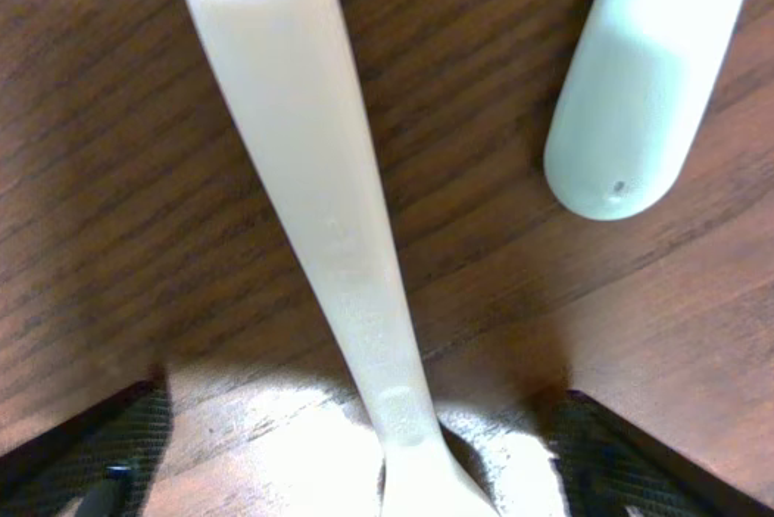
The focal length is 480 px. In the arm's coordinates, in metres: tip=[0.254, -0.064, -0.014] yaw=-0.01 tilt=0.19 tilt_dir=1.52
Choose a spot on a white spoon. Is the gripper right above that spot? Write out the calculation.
White spoon: at (270, 28)
Spot straight below the gripper: (355, 419)
Error right in the image ≈ -0.013 m
Error up in the image ≈ 0.072 m
Image right, in the arm's axes = (cos(yaw), sin(yaw)) = (cos(-0.01), sin(-0.01)) = (1.000, -0.010)
Image up, in the arm's axes = (-sin(yaw), cos(yaw)) = (0.010, 1.000)
Move = error right × image right + error up × image up = -0.013 × (1.000, -0.010) + 0.072 × (0.010, 1.000) = (-0.012, 0.072) m
Target = tip + move = (0.254, -0.064) + (-0.012, 0.072) = (0.242, 0.008) m
Length of the move = √((-0.012)² + 0.072²) = 0.073 m
Lined up (within 0.02 m)? 0.073 ≥ 0.02, so no
